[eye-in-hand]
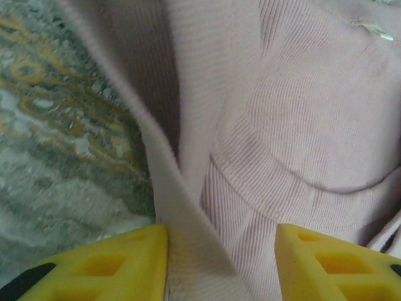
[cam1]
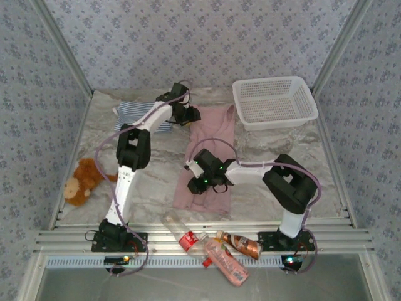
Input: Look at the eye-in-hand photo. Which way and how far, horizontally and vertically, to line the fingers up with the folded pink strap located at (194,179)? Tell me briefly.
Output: The move is 1.0 cm left and 1.5 cm up.
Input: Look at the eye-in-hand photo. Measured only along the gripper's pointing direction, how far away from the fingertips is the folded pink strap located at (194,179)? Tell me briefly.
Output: The folded pink strap located at (194,179) is 1.5 cm ahead.
